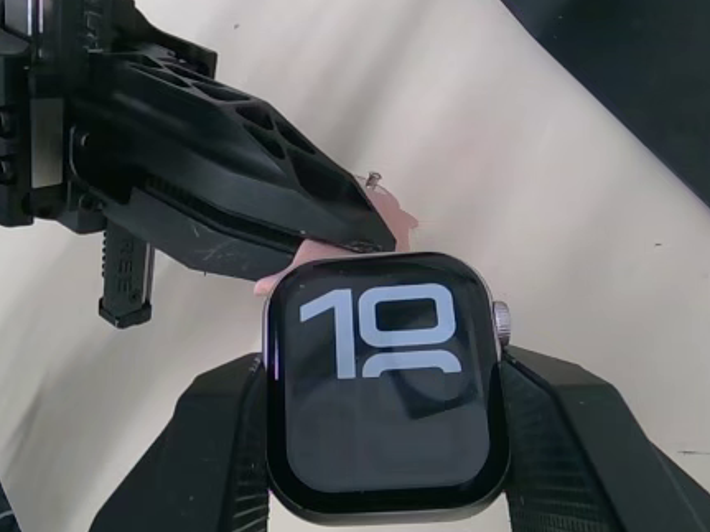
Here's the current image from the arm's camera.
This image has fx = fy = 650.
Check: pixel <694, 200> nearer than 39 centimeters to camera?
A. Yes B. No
A

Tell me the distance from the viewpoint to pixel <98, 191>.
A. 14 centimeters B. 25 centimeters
A

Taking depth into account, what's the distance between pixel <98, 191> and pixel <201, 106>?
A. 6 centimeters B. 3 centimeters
B

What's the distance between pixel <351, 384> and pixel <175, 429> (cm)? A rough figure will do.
3 centimeters

